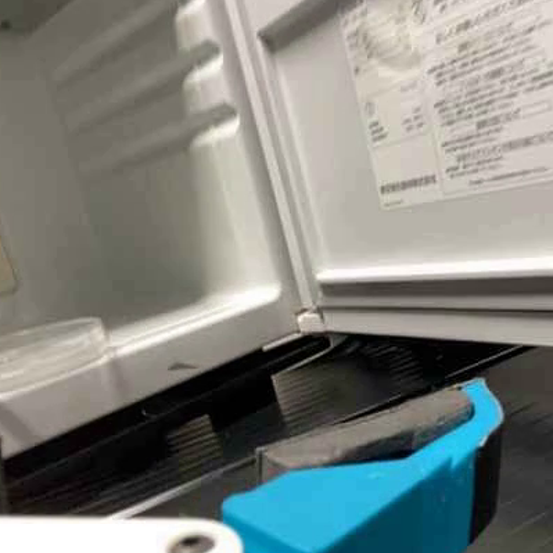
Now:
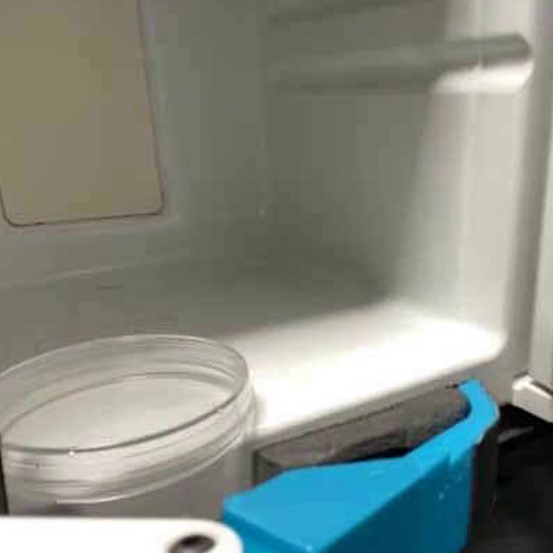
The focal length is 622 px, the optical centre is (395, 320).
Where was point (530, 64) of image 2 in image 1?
[237, 117]
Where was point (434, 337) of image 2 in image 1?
[236, 301]
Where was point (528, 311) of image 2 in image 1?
[288, 264]
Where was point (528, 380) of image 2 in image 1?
[304, 311]
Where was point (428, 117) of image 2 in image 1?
[193, 164]
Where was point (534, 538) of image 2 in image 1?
[321, 391]
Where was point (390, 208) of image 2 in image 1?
[188, 232]
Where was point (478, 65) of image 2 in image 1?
[212, 126]
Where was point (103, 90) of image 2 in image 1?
out of view
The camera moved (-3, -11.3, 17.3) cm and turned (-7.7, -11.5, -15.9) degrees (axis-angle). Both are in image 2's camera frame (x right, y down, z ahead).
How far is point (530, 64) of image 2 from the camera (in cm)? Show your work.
Match in image 1: (237, 117)
Lens distortion: small
Corrected for the turn = (237, 117) rotated by (7.7, 11.5, 15.9) degrees = (433, 6)
Shift in x = 433 − 530 = -97 px
Pixels from centre = 433 − 395 = 38 px
Depth = (focal length × move right − pixels from centre × move ahead) ÷ shift = (622 × (-3) − 38 × 17.3) ÷ (-97) = (-1866 − 657.4) ÷ (-97) = -2523.4 ÷ (-97) = 26.0 cm
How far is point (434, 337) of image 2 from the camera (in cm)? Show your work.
Match in image 1: (236, 301)
Lens distortion: small
Corrected for the turn = (236, 301) rotated by (7.7, 11.5, 15.9) degrees = (384, 194)
Shift in y = 194 − 337 = -143 px
Pixels from centre = 194 − 320 = -126 px
Depth = (focal length × move down − pixels from centre × move ahead) ÷ shift = (622 × (-11.3) − (-126) × 17.3) ÷ (-143) = (-7028.6 − (-2179.8)) ÷ (-143) = -4848.8 ÷ (-143) = 33.9 cm
